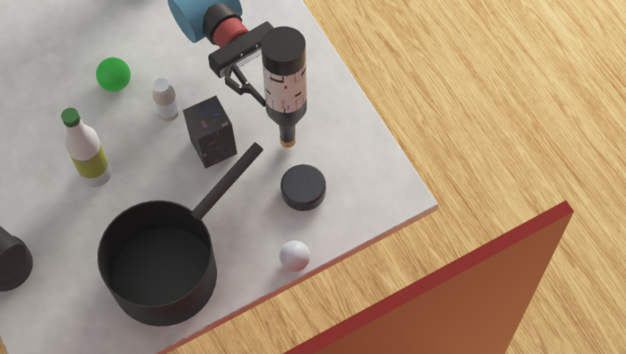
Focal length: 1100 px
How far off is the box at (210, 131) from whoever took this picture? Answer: Around 6.5 ft.
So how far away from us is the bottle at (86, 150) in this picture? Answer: Around 6.4 ft.
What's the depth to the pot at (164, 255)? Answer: Around 6.6 ft.
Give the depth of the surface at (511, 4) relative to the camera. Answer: Around 9.8 ft.
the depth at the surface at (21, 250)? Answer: Around 6.4 ft.
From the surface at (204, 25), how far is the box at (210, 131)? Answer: Around 0.7 ft.
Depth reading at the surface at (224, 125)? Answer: Around 6.6 ft.
